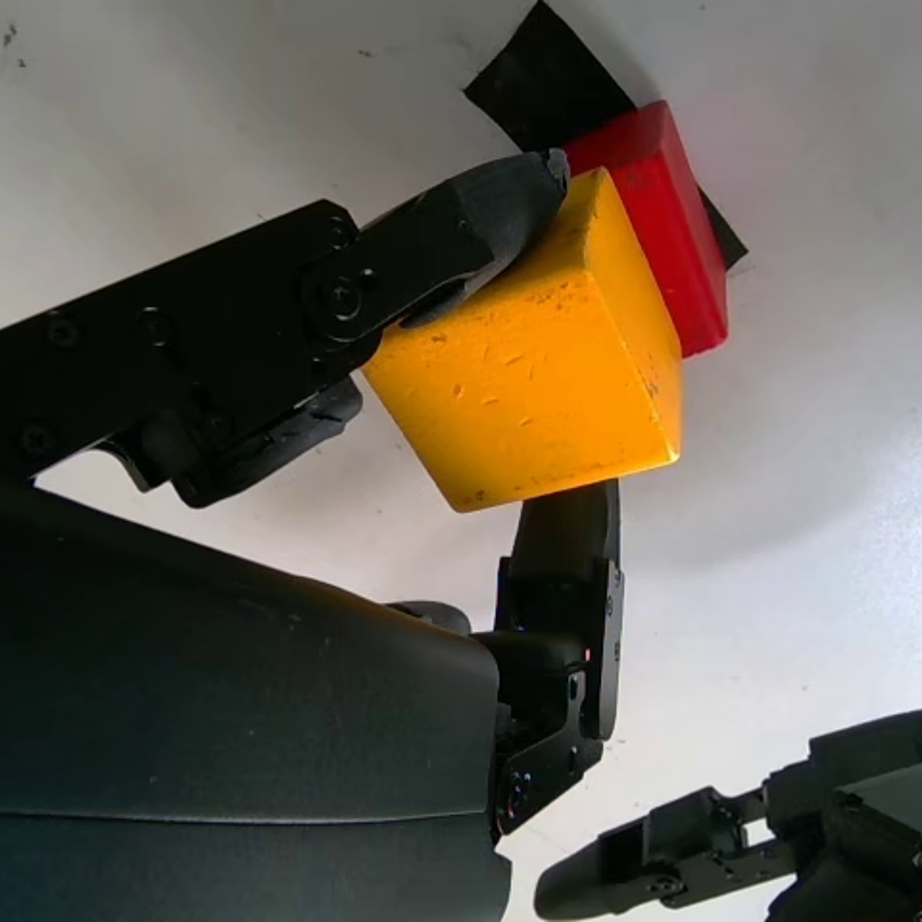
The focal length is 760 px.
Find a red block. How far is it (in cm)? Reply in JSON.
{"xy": [659, 221], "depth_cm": 15.7}
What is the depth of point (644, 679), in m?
0.326
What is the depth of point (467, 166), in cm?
21.1
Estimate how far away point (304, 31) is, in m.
0.200
